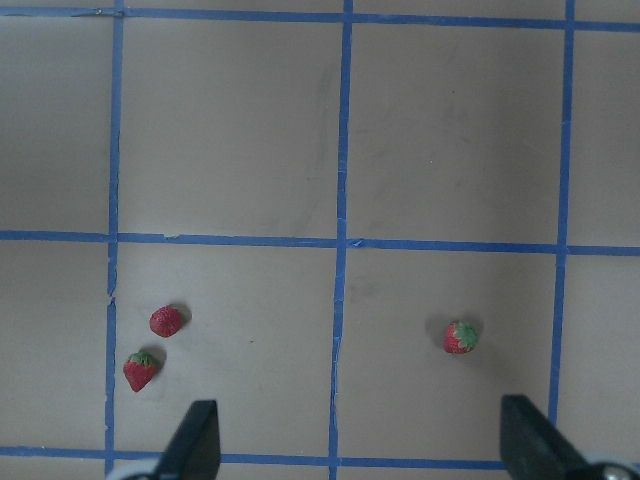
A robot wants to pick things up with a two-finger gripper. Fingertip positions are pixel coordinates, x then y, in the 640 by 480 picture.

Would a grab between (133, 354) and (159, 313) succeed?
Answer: No

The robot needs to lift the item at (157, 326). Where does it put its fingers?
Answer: [[155, 300], [180, 341]]

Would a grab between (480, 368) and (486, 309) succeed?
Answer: No

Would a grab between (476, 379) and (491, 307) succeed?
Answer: No

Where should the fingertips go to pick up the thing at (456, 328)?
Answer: [[439, 358], [473, 315]]

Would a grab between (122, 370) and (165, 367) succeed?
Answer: Yes

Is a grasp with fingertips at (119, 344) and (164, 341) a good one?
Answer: No

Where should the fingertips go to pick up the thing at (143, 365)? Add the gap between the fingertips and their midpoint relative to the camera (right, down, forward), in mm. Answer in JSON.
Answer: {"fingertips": [[121, 370], [166, 368]], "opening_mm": 48, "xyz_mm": [-190, 136, 496]}

